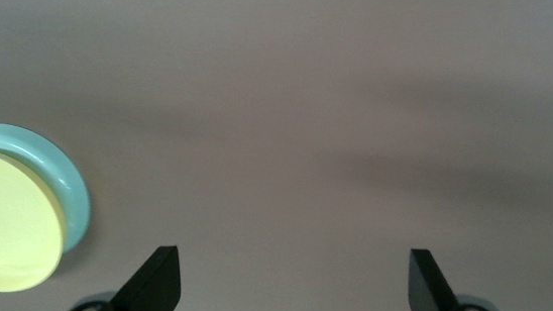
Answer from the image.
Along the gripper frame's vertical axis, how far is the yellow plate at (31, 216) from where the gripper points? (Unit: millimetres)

down 83 mm

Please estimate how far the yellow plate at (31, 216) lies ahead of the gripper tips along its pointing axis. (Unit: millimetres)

265 mm

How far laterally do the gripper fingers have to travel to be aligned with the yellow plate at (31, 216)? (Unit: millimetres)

left 315 mm

